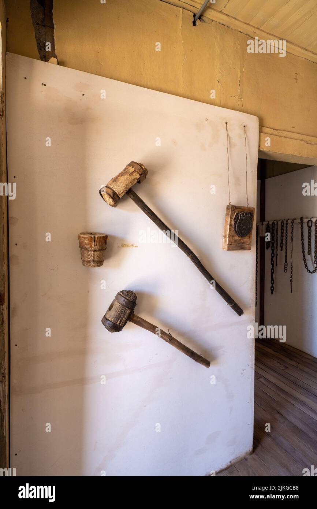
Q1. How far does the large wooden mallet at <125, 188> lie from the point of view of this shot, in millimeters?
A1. Looks like 1295 mm.

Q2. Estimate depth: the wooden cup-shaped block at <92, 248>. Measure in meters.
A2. It's 1.225 m away.

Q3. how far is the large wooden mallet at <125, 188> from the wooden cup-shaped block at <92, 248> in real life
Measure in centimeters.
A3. Best guess: 31.3 cm.

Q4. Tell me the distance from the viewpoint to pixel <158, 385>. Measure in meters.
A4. I'd say 1.502 m.

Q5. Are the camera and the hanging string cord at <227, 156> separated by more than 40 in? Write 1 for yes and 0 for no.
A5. 1

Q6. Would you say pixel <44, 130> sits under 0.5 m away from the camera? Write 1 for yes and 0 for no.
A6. 0

